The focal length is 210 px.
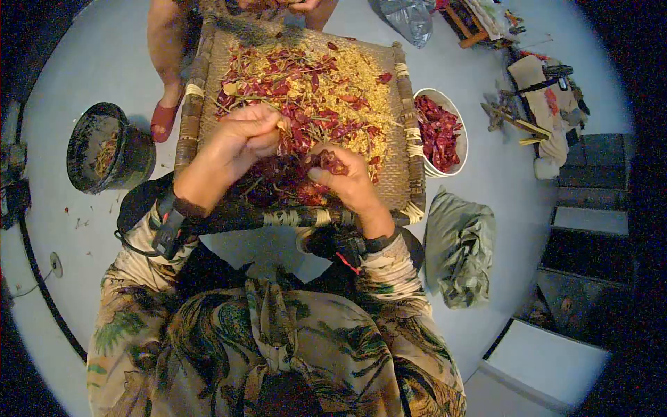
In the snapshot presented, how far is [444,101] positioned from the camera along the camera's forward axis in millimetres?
611

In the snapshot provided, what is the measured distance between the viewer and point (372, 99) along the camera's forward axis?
53.8 centimetres

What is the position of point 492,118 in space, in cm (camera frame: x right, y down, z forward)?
(139.8, -71.0, 119.7)

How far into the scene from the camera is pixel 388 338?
22.5 centimetres

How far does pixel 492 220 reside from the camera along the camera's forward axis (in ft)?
2.682

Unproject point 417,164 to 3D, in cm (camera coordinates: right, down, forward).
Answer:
(25.2, -10.8, 50.4)

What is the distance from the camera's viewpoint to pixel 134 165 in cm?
54.8

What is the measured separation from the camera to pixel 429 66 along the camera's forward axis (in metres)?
1.090

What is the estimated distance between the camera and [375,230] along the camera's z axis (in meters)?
0.317

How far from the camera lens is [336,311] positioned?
0.813 feet

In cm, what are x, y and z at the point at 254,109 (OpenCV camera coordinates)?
(-8.3, -12.3, 24.5)

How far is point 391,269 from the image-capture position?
327mm
